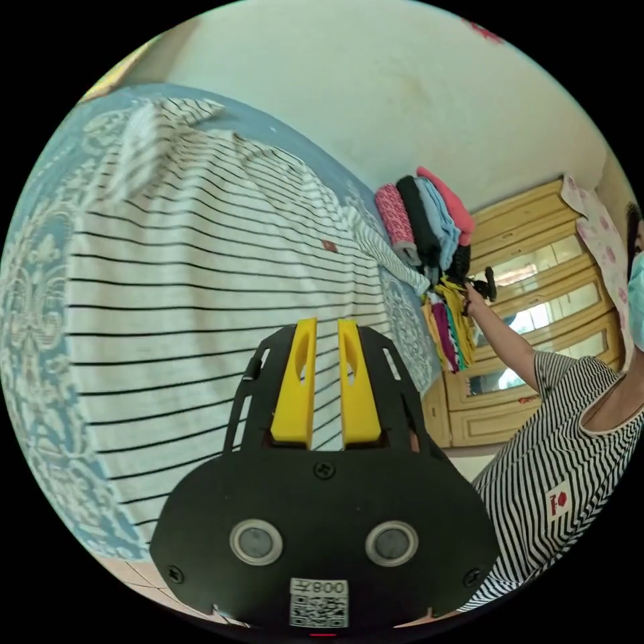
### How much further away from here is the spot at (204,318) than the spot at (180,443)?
2.0 in

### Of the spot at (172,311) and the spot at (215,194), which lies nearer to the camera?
the spot at (172,311)

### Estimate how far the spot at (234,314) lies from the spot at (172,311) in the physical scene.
2.6 in

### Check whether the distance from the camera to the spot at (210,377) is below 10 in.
yes

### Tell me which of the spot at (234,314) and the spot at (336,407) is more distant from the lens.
the spot at (336,407)

